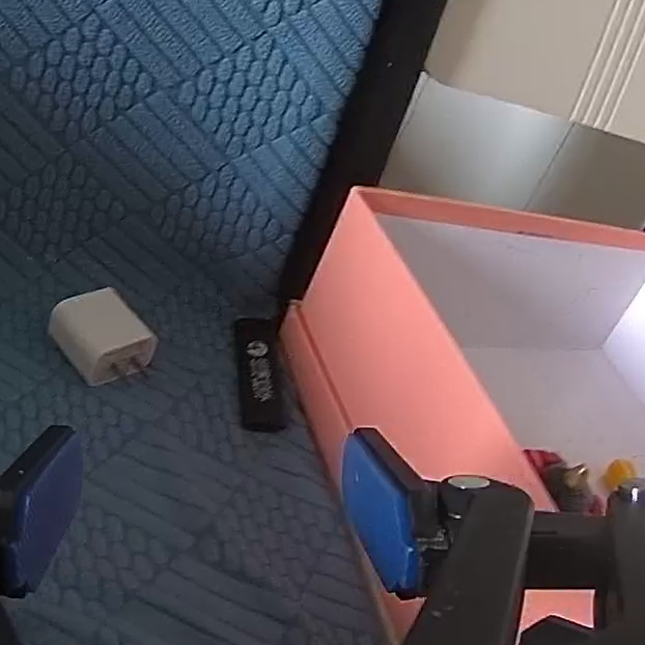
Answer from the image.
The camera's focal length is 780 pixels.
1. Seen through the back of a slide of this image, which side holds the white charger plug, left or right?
right
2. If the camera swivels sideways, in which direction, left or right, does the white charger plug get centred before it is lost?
left
